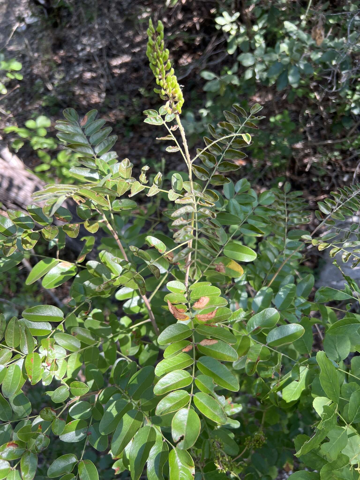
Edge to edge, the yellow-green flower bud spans 1.6 centimeters.
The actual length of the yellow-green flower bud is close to 8.0 centimeters.
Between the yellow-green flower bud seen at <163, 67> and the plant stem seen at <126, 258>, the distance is 21.5 centimeters.
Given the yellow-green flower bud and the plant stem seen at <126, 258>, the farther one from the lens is the plant stem.
